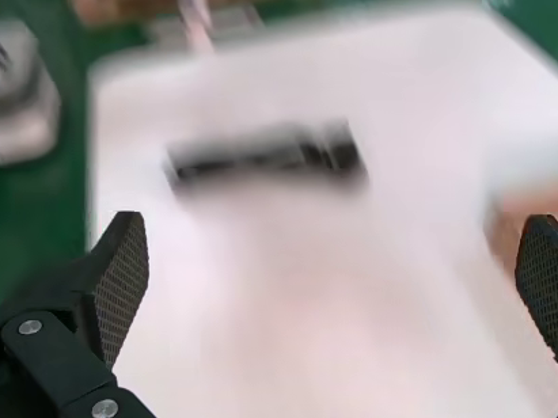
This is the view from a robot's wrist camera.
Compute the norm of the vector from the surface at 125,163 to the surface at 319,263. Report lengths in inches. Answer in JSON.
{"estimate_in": 9.6}
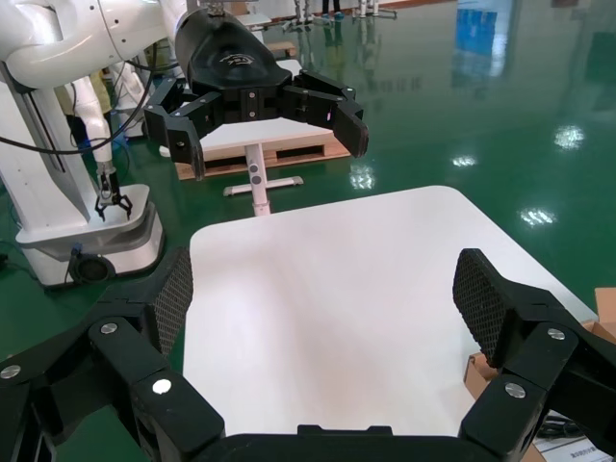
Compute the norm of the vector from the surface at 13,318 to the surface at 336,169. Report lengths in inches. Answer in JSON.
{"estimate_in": 68.0}
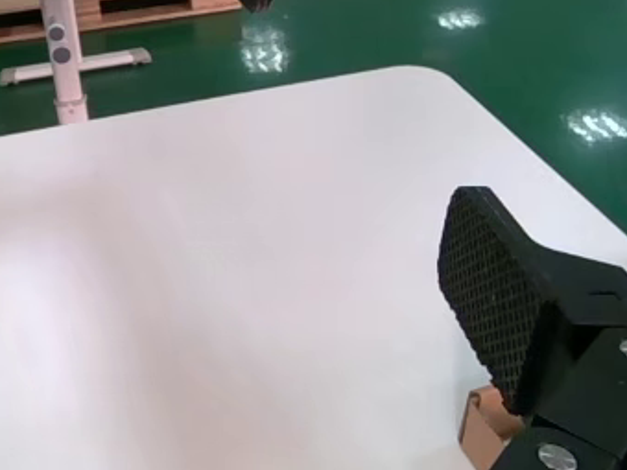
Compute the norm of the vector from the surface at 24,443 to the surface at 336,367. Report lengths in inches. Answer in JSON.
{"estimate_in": 9.0}
